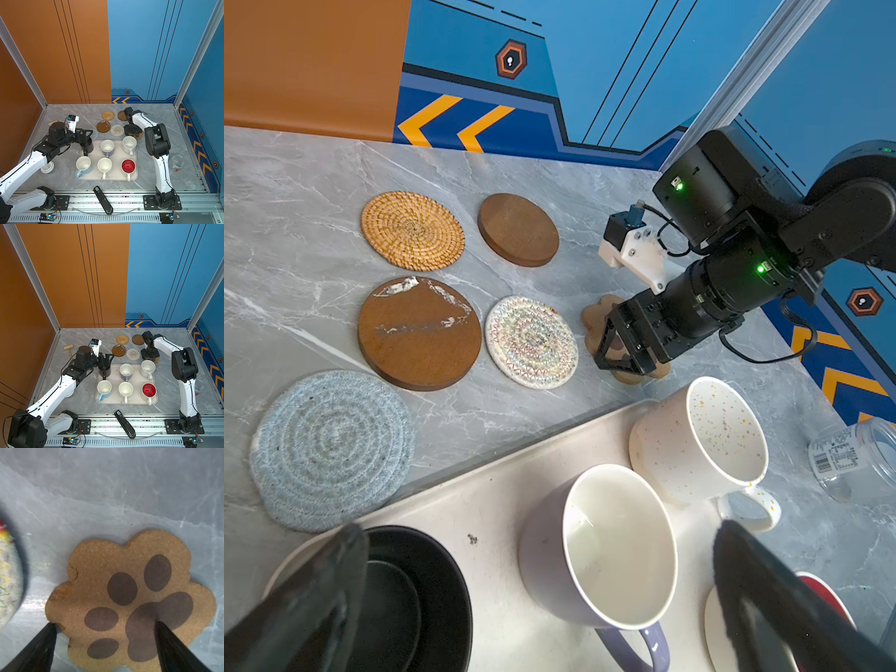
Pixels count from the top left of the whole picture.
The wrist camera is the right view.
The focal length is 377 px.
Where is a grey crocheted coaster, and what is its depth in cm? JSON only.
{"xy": [332, 448], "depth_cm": 27.0}
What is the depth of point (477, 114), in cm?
52.7
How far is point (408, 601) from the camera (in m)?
0.243
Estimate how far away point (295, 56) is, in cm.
38.4
